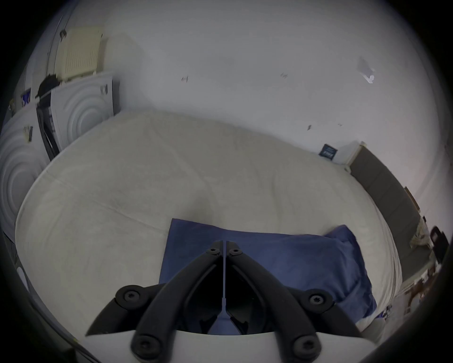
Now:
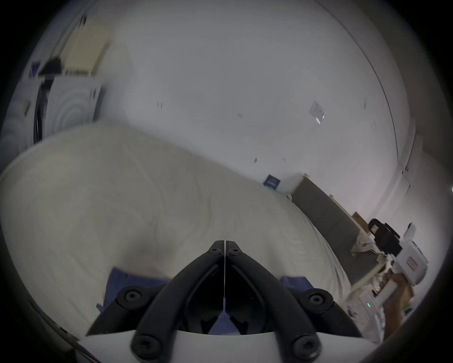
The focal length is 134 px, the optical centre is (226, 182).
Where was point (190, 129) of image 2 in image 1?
[229, 99]
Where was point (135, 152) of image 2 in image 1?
[166, 137]
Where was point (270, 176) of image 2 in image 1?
[326, 145]
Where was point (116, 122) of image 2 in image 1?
[139, 110]
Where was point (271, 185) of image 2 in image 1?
[328, 156]
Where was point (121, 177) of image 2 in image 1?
[150, 175]
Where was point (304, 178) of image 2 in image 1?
[362, 147]
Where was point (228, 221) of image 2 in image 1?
[298, 214]
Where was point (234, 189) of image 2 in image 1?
[295, 166]
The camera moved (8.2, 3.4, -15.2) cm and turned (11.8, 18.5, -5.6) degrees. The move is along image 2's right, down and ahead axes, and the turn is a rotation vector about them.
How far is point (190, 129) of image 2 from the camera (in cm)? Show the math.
Match in image 1: (229, 99)
Lens distortion: too large to triangulate
Estimated depth ≈ 102.2 cm
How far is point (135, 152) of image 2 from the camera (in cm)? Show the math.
Match in image 1: (166, 137)
Lens distortion: too large to triangulate
Estimated depth ≈ 59.3 cm
